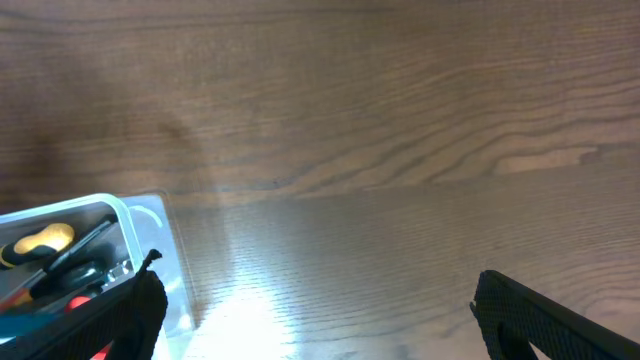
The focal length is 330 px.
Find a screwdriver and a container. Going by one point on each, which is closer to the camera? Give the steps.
Screwdriver: pixel (38, 245), depth ≈ 31.4 cm
Container: pixel (141, 234), depth ≈ 35.0 cm
Depths: 31.4 < 35.0
Answer: screwdriver
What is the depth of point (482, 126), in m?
0.357
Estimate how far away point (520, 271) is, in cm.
36.7
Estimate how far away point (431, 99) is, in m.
0.353
